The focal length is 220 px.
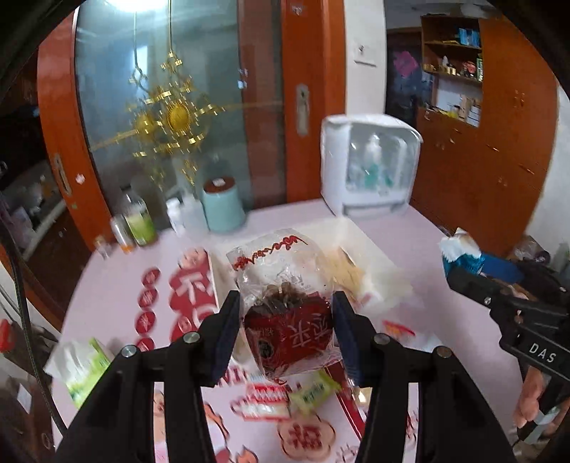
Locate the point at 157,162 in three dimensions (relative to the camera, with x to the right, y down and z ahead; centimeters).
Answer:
(-36.6, -23.1, 53.4)

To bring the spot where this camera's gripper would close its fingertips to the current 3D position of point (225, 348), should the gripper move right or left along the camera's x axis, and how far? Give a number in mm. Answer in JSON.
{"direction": "left", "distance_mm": 24}

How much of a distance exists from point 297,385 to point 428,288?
35.7 centimetres

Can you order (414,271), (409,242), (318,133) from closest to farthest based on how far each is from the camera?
(414,271), (409,242), (318,133)

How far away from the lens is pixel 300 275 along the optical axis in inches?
4.37

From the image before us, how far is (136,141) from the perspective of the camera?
1.544 feet

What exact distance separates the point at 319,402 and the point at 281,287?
270 mm

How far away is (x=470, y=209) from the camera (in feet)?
4.382

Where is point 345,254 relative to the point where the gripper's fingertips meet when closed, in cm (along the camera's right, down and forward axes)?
(14.6, -0.3, 36.8)

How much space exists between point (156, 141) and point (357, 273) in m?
0.618

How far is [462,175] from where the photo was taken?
1.333 meters

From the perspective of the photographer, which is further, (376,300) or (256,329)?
(376,300)

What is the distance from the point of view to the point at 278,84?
1.636 feet

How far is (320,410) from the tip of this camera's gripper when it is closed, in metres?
0.261

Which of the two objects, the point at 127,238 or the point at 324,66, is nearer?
the point at 324,66

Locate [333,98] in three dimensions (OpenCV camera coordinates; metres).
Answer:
(0.147, -0.416, 0.530)

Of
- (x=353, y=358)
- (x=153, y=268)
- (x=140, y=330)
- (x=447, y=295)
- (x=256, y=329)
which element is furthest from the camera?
(x=153, y=268)

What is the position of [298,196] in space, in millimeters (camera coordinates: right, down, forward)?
(49, -152, 731)

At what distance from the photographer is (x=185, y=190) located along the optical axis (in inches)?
24.01

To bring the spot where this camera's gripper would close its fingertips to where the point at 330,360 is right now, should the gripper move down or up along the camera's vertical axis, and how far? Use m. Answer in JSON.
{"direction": "down", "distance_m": 0.033}

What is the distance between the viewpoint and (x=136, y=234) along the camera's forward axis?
51.9 centimetres

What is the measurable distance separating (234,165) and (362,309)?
52.9 cm

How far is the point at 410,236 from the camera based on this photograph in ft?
1.853

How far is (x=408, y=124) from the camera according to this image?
218.2cm

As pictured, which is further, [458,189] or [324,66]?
[458,189]

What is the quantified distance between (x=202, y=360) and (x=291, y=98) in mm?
639

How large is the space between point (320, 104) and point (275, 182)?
29.0 centimetres
